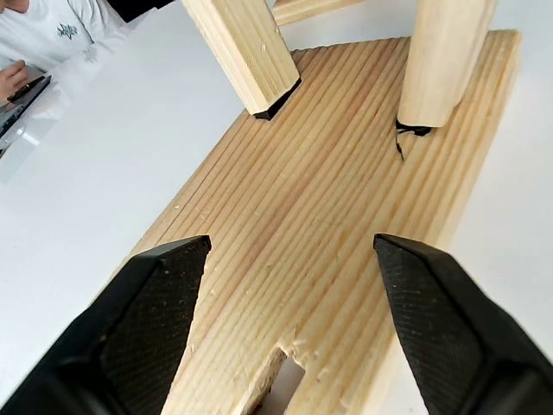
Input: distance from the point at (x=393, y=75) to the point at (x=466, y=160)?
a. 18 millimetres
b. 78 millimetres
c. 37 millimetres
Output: b. 78 millimetres
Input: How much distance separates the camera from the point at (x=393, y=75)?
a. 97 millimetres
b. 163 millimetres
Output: b. 163 millimetres
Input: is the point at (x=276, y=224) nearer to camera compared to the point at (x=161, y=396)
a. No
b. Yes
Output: a. No
